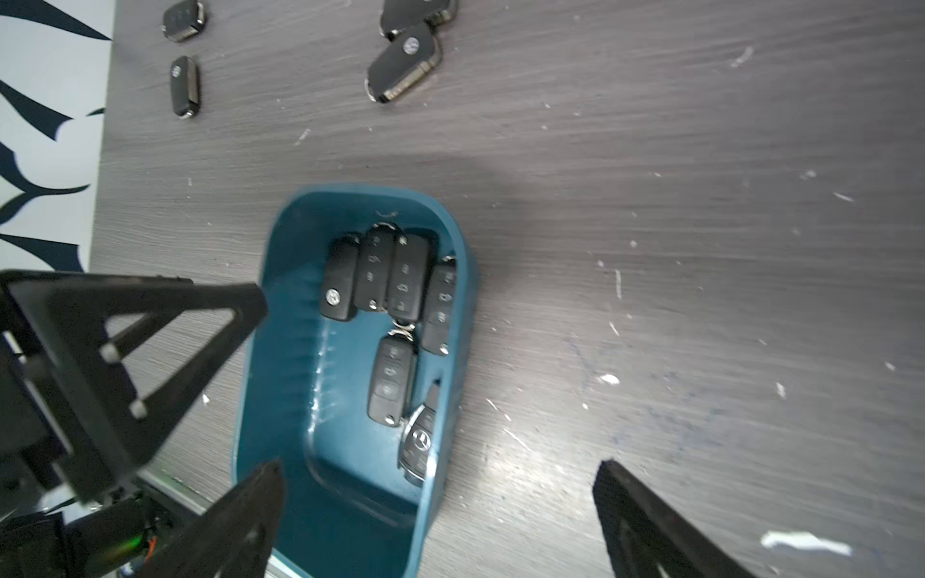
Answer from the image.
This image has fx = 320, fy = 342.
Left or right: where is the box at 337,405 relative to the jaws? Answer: left
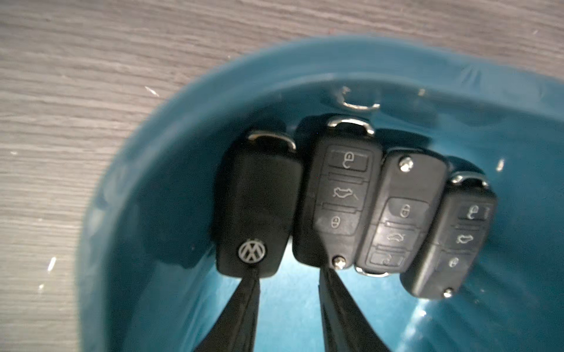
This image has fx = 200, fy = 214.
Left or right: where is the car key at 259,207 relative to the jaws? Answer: left
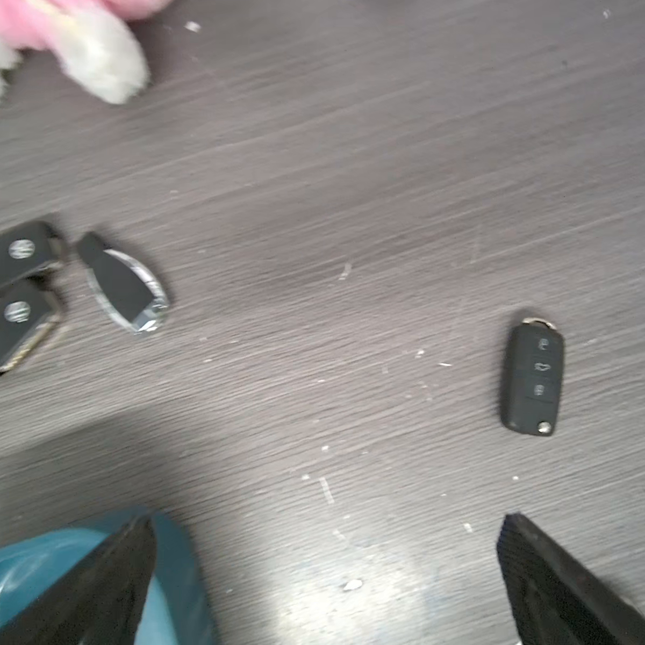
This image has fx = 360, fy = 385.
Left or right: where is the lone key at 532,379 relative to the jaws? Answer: right
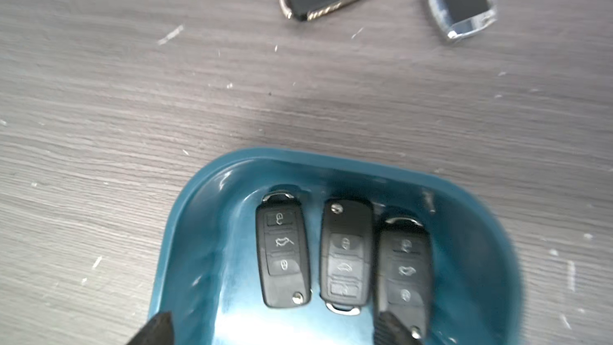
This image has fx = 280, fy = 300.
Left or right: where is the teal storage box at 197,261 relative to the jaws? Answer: left
